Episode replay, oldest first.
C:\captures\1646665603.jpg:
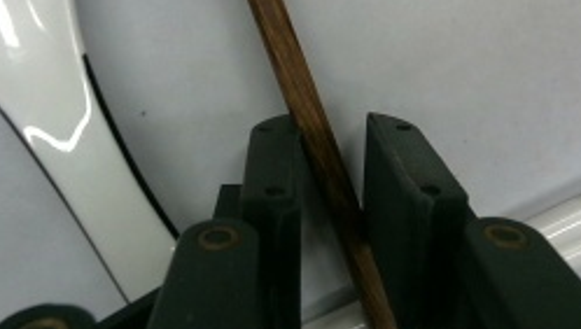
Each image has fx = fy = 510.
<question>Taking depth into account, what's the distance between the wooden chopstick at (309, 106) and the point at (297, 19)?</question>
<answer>roughly 1.9 centimeters</answer>
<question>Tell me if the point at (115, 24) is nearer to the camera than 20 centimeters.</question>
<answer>yes</answer>
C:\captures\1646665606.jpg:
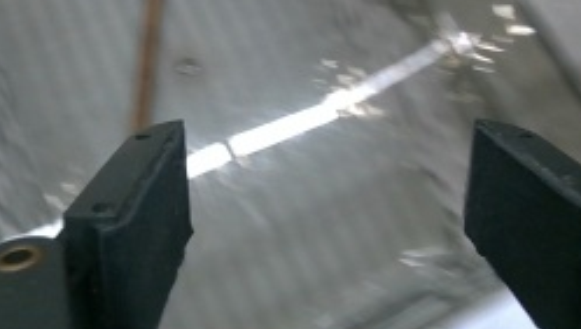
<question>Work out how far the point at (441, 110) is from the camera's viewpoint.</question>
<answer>roughly 23.7 centimeters</answer>
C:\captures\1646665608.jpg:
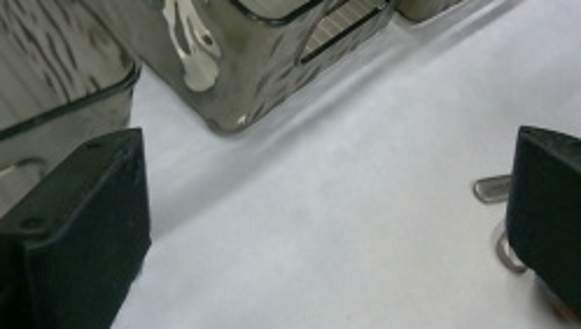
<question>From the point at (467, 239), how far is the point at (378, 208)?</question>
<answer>roughly 4.7 centimeters</answer>
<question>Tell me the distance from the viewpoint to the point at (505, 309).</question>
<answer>roughly 23.5 centimeters</answer>
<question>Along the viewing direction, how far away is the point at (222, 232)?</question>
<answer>roughly 21.5 centimeters</answer>
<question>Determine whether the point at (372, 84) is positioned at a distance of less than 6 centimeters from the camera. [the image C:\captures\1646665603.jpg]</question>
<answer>no</answer>
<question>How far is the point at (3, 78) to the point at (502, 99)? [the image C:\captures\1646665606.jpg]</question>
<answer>roughly 22.9 centimeters</answer>
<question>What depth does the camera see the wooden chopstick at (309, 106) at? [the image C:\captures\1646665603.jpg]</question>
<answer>roughly 10.7 centimeters</answer>
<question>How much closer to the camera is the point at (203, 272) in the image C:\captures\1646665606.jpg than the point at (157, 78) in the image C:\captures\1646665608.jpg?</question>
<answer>3.6 centimeters</answer>
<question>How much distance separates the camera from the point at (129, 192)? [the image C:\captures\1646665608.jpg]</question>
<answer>roughly 9.1 centimeters</answer>
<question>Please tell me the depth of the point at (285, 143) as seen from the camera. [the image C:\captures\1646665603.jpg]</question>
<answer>roughly 8.6 centimeters</answer>
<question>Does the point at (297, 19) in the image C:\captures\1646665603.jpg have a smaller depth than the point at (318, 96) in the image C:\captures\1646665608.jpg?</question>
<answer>yes</answer>
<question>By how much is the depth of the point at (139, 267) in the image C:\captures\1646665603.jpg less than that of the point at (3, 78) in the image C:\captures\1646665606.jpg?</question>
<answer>10.9 centimeters</answer>
